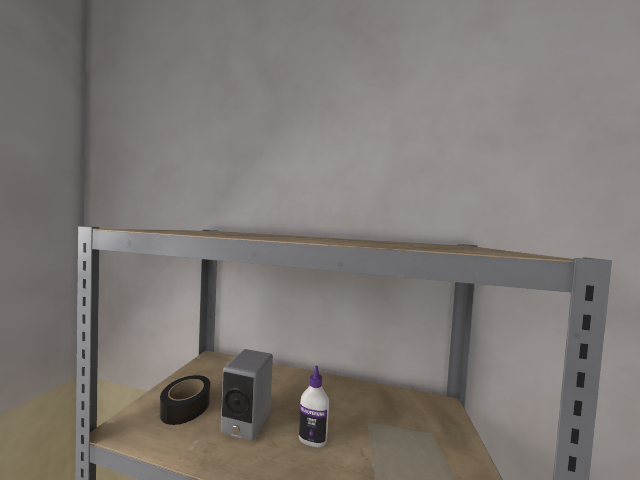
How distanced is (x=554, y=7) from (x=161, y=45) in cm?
130.7

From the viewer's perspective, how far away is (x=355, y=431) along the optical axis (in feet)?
1.820

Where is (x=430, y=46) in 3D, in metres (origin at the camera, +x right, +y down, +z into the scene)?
(0.336, -0.588, 0.687)

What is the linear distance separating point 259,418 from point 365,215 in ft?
2.023

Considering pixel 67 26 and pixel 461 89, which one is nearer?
pixel 461 89

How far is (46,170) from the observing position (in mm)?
886

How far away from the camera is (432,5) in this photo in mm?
683

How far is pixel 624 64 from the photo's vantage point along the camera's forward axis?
0.589 metres

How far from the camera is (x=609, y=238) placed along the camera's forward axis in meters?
0.606

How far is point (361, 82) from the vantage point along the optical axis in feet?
2.408

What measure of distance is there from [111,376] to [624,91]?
2.026 meters

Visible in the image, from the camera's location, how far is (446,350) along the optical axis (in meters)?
0.701

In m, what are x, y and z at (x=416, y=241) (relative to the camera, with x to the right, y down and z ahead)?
(0.304, 0.005, 0.711)

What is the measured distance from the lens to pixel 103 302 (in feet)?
3.275

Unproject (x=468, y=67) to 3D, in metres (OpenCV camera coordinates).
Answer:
(0.438, -0.509, 0.667)

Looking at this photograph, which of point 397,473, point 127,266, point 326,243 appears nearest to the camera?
point 326,243

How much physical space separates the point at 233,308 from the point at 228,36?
1010 mm

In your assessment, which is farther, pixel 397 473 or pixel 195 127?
pixel 195 127

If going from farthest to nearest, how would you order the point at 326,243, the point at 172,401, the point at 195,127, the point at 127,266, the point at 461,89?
1. the point at 127,266
2. the point at 195,127
3. the point at 461,89
4. the point at 172,401
5. the point at 326,243

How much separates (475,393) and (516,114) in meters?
0.829

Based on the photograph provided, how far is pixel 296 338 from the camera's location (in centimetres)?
80.7

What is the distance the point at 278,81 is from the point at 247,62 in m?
0.146

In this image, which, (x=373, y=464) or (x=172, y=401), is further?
(x=172, y=401)
